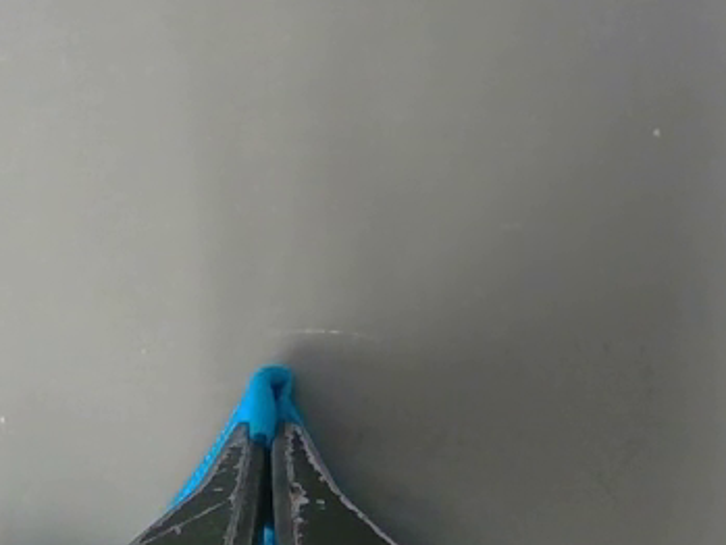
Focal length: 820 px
**Question:** What's the distance to pixel (452, 286) from the camera position? Roughly is fine.
**Answer:** 130 mm

**Question:** What's the distance to pixel (406, 394) from the camera position? Roughly is fine.
**Answer:** 135 mm

**Question:** What's the distance to pixel (464, 273) from the camera position? Roughly is fine.
**Answer:** 129 mm

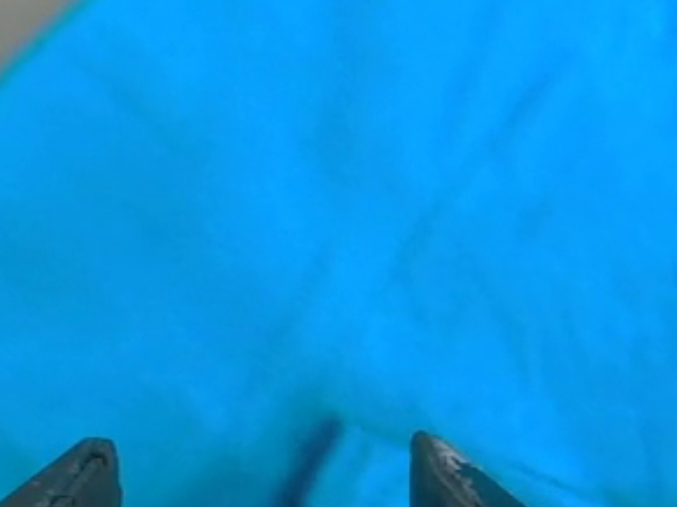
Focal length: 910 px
**Question:** What's the distance to pixel (196, 12) from the camera position? Roughly is fine.
**Answer:** 205 mm

**Question:** What's the distance to pixel (201, 489) from the camera position? Roughly is fine.
**Answer:** 195 mm

**Question:** What's the distance to pixel (112, 277) from the camera position? Roughly is fine.
**Answer:** 191 mm

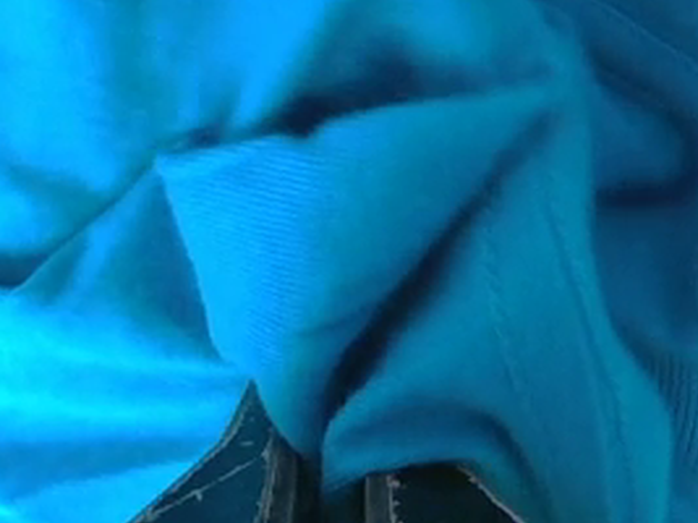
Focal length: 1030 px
**Question:** What's the distance to pixel (56, 456) from the camera position? Roughly is fine.
**Answer:** 179 mm

**Question:** What's the distance to pixel (453, 338) from the camera position? Roughly is fine.
**Answer:** 114 mm

**Question:** What's the distance to pixel (124, 438) from the camera position? Roughly is fine.
**Answer:** 170 mm

